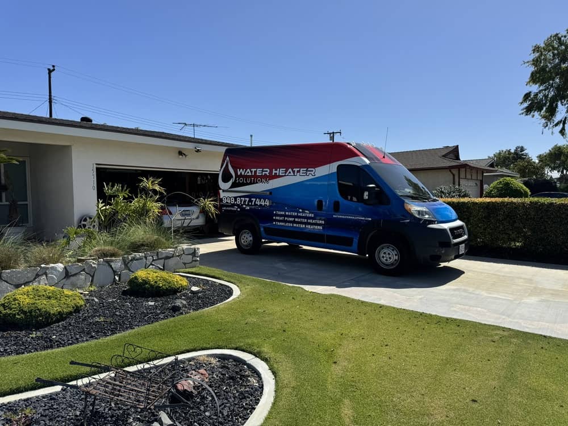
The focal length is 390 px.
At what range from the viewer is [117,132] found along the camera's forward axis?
1135 cm

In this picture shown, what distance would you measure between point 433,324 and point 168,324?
10.8 feet

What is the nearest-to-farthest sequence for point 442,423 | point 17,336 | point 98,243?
1. point 442,423
2. point 17,336
3. point 98,243

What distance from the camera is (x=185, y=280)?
6207 mm

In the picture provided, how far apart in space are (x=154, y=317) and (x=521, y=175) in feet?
189

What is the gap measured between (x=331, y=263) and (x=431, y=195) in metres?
2.75

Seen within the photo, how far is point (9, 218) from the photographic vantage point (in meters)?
11.4

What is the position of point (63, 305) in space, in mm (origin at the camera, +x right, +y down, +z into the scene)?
(-2661, 1120, 4730)

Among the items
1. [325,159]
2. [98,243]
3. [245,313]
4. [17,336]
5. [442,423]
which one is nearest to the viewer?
[442,423]

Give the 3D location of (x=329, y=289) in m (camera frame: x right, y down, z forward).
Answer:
(0.80, 1.34, 6.87)

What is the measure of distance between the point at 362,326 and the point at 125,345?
2.70 metres

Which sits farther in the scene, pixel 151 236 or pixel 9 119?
pixel 9 119

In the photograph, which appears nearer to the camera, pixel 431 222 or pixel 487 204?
pixel 431 222

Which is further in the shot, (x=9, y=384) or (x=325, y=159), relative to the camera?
(x=325, y=159)

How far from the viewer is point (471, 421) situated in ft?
9.34

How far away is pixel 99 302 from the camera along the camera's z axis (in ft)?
17.9

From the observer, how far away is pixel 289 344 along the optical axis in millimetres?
4113

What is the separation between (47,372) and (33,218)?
10.8 metres

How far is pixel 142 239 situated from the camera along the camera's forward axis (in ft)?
24.0

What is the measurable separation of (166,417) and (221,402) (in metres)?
0.56

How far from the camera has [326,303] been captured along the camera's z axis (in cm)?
579

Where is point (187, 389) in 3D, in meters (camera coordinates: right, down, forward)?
(-0.73, 1.32, 2.95)

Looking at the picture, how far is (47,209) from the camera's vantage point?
39.4ft
